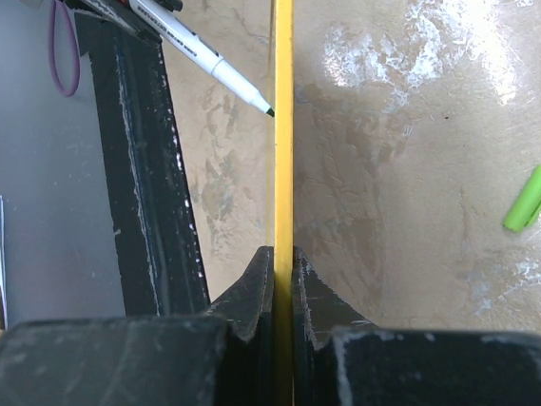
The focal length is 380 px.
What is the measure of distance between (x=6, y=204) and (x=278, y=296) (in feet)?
1.954

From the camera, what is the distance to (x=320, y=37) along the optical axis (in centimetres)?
30.9

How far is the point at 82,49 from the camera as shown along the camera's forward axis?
1.596 feet

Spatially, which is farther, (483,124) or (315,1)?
(315,1)

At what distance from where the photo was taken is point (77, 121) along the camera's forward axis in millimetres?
480

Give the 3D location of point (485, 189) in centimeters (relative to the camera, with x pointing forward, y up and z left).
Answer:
(23.7, 0.9, -14.0)

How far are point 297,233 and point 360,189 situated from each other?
0.211 ft

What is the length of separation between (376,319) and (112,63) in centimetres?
40.8

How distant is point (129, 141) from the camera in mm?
425

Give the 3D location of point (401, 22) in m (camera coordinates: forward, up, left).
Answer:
(0.274, 0.134, -0.097)

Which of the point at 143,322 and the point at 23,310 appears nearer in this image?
the point at 143,322

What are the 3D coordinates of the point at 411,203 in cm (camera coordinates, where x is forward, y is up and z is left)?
(26.2, 0.0, -10.0)

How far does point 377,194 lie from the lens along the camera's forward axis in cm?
27.5

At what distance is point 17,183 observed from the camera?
1.788 ft

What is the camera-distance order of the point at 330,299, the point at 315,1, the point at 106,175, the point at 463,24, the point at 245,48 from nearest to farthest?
the point at 330,299, the point at 463,24, the point at 315,1, the point at 245,48, the point at 106,175

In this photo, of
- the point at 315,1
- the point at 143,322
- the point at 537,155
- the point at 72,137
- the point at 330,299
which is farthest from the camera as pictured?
the point at 72,137

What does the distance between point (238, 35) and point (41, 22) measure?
35.8 cm

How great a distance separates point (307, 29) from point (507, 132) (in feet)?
0.585

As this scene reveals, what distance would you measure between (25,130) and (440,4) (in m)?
0.550

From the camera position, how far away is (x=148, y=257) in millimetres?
397

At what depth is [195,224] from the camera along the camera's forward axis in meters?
0.370

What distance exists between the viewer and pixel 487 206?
236 mm

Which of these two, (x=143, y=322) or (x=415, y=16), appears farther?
(x=415, y=16)
